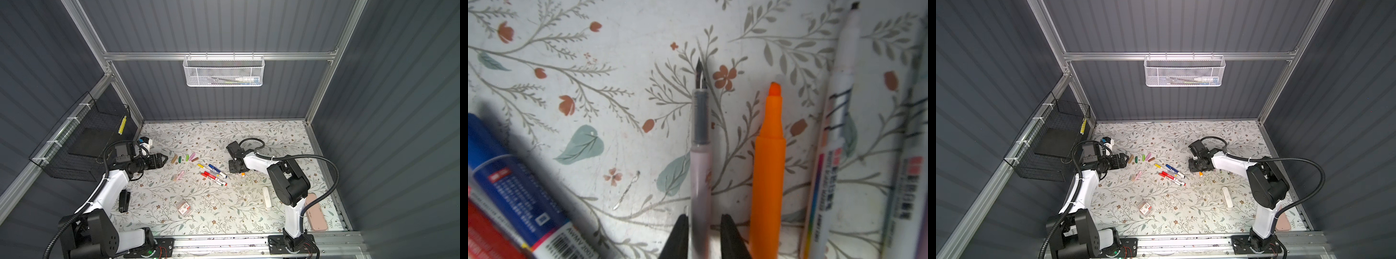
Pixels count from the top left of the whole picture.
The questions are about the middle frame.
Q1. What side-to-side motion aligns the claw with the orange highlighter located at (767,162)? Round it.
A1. right 3 cm

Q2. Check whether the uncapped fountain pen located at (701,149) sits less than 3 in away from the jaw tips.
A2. yes

